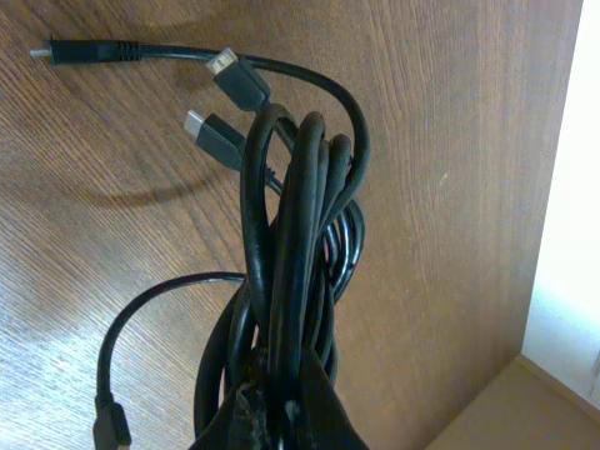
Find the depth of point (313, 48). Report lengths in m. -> About 0.247 metres from the camera.
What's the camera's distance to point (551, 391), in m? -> 0.872 metres, roughly.
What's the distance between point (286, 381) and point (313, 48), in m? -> approx 0.220 metres
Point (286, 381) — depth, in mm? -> Roughly 75 millimetres.
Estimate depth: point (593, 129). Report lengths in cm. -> Close to 46.1 centimetres.
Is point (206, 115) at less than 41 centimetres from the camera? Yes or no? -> yes
